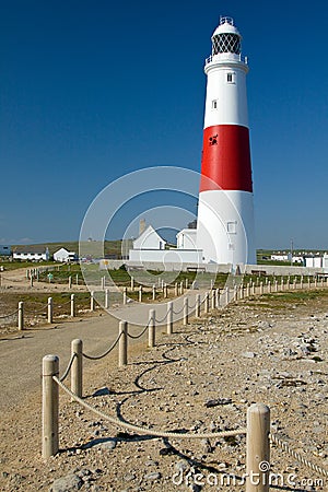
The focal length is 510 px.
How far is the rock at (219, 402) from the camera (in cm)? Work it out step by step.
Opposite edges: (204, 405), (231, 400)
Physical span ≈ 41.0 cm
Span in pixels = √((231 − 204)² + (405 − 400)²) = 27 px
Depth = focal length × physical span ÷ span in pixels = 510 × 41.0 ÷ 27 = 774.4 cm
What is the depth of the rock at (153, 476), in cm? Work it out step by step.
Opposite edges: (144, 478), (160, 474)
Physical span ≈ 16.3 cm
Span in pixels = √((160 − 144)² + (478 − 474)²) = 16 px
Depth = focal length × physical span ÷ span in pixels = 510 × 16.3 ÷ 16 = 519.6 cm
